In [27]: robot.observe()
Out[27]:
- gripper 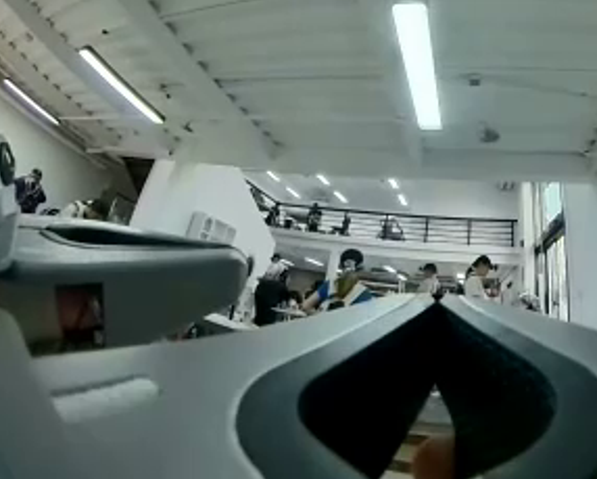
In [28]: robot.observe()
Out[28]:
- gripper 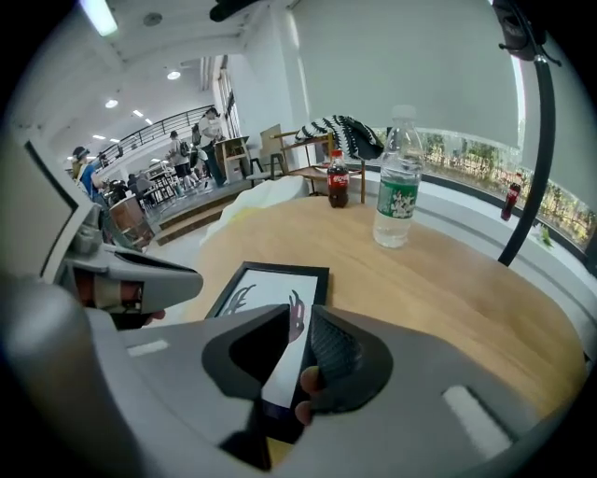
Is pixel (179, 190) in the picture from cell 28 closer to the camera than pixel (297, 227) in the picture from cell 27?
Yes.
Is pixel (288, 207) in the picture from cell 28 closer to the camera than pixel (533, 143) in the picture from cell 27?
Yes.
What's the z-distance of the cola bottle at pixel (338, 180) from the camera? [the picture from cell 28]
0.38 m.
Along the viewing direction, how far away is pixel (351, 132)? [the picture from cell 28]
0.63 m.
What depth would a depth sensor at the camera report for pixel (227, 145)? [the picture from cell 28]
2.14 m.
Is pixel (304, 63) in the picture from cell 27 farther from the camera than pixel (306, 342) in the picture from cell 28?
Yes.
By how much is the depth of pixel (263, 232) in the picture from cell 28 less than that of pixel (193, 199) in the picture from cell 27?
5.34 m.
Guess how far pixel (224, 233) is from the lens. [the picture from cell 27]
6.30 m.
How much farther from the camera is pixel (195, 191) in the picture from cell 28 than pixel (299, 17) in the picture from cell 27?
0.76 m.
